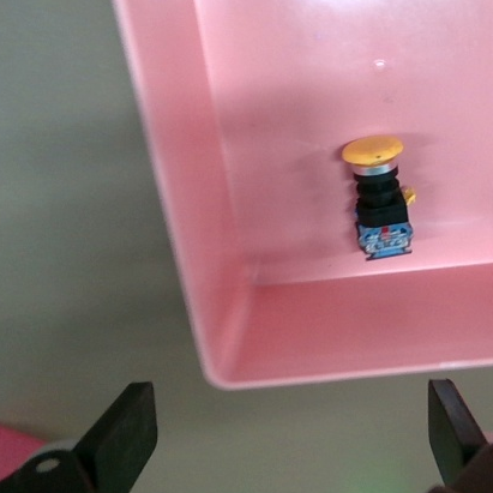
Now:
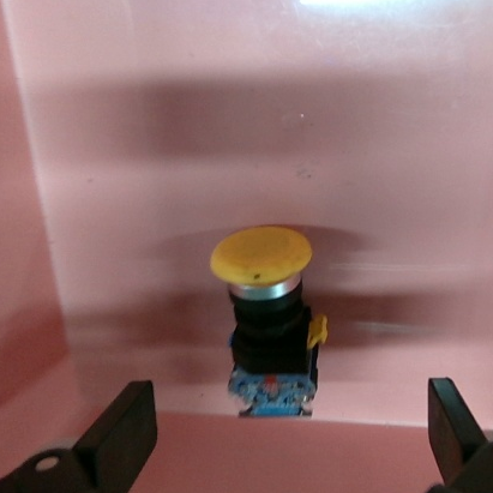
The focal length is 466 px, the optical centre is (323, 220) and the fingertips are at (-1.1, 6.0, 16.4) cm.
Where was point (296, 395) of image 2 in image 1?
[401, 239]
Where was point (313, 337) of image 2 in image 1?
[408, 199]
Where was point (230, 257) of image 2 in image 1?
[356, 150]
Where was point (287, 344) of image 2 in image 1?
[394, 203]
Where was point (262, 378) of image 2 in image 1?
[380, 230]
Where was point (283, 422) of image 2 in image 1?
[391, 269]
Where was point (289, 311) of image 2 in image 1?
[393, 183]
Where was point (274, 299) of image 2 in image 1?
[384, 174]
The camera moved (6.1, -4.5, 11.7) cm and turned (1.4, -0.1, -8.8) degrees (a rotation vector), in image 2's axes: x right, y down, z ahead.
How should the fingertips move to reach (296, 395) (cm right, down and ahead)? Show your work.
Match in image 1: (401, 239)
Lens distortion: small
With the camera's turn undone = (401, 239) rotated by (-1.4, 0.1, 8.8) degrees = (397, 262)
Parallax in y = 262 − 395 = -133 px
Pixels from centre = 262 − 220 = 42 px
Depth = (focal length × move down − pixels from centre × move ahead) ÷ parallax = (466 × (-4.5) − 42 × 11.7) ÷ (-133) = (-2097 − 491.4) ÷ (-133) = -2588.4 ÷ (-133) = 19.5 cm
Right of the camera = (x − centre x) × depth ÷ focal length = (296 − 323) × 19.5 ÷ 466 = -1.1 cm
Down from the camera = (y − centre y) × depth ÷ focal length = (395 − 220) × 19.5 ÷ 466 = 7.3 cm
From the fingertips = (right, down, depth) − fingertips = (-1.1, 7.3, 19.5) − (-1.1, 6.0, 16.4) = (0.0, 1.3, 3.1) cm
Between the fingers? no
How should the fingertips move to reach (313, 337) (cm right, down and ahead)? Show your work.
Match in image 1: (408, 199)
Lens distortion: small
With the camera's turn undone = (408, 199) rotated by (-1.4, 0.1, 8.8) degrees = (410, 224)
Parallax in y = 224 − 337 = -113 px
Pixels from centre = 224 − 220 = 4 px
Depth = (focal length × move down − pixels from centre × move ahead) ÷ parallax = (466 × (-4.5) − 4 × 11.7) ÷ (-113) = (-2097 − 46.8) ÷ (-113) = -2143.8 ÷ (-113) = 19.0 cm
Right of the camera = (x − centre x) × depth ÷ focal length = (313 − 323) × 19.0 ÷ 466 = -0.4 cm
Down from the camera = (y − centre y) × depth ÷ focal length = (337 − 220) × 19.0 ÷ 466 = 4.8 cm
From the fingertips = (right, down, depth) − fingertips = (-0.4, 4.8, 19.0) − (-1.1, 6.0, 16.4) = (0.7, -1.2, 2.6) cm
Between the fingers? no
